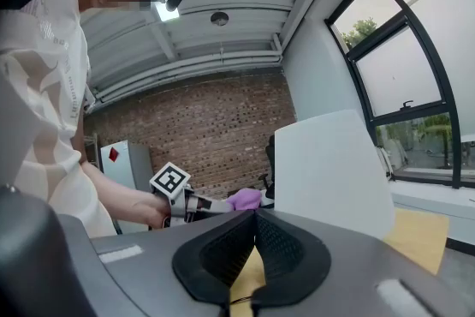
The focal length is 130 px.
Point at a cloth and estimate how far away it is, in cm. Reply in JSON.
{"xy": [246, 198], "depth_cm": 30.2}
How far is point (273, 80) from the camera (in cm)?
228.1
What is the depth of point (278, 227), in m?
0.077
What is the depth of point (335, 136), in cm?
14.2
